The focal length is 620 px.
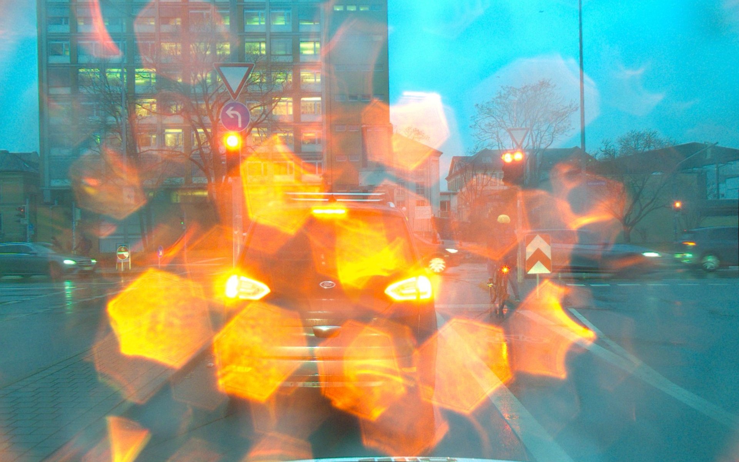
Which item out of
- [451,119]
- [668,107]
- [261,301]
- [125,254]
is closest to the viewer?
[261,301]

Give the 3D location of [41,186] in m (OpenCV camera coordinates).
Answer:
(-40.83, -4.81, 76.03)

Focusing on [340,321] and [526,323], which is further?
[526,323]

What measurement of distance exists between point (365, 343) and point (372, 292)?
374mm

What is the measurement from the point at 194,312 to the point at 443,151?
7.89 metres

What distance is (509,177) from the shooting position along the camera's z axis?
41.2ft

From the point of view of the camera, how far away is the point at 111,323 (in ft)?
91.2

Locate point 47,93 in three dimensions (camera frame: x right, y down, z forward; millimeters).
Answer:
(-40369, -15658, 76556)

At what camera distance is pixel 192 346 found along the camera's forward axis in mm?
7433

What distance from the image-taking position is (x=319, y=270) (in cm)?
473

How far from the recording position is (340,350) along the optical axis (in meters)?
4.64

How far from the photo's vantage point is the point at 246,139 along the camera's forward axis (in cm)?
1257

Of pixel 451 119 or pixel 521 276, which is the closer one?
pixel 521 276

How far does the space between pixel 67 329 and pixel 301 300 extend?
26.1 meters

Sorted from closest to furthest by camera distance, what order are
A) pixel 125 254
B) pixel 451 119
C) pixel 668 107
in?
pixel 668 107 < pixel 451 119 < pixel 125 254

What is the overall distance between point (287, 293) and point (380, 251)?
762 millimetres

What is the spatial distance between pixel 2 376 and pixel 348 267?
424 cm

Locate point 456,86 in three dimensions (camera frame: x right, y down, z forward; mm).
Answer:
(2023, -3345, 15549)

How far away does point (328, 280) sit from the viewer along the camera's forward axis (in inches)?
187

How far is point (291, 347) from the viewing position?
15.1 feet

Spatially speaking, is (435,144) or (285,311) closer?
(285,311)

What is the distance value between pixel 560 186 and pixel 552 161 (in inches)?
23.8

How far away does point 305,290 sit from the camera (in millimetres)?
4701
